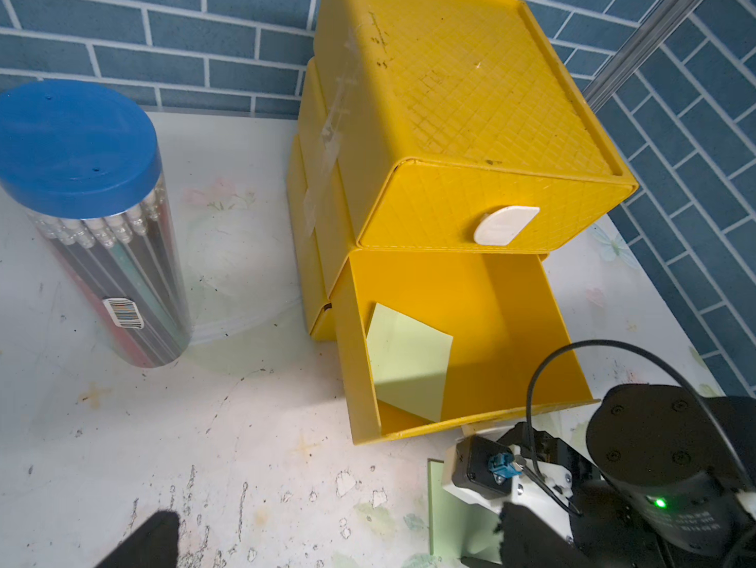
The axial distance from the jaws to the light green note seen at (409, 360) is 19 centimetres.
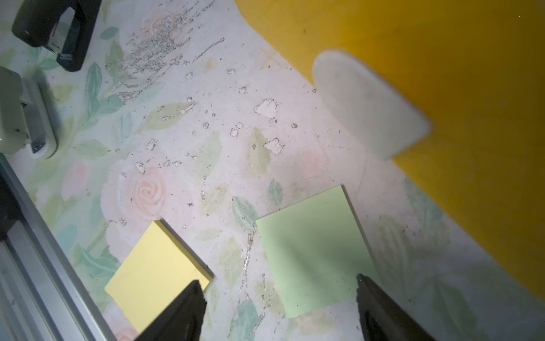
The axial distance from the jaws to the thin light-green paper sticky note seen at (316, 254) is 5 centimetres.
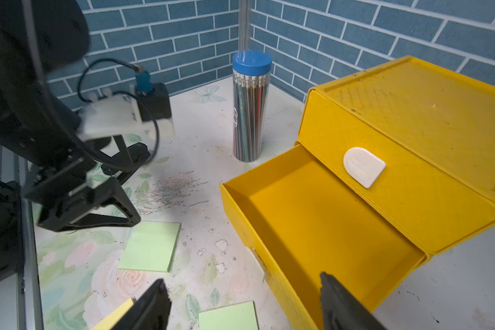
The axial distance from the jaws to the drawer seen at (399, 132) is 13 centimetres.
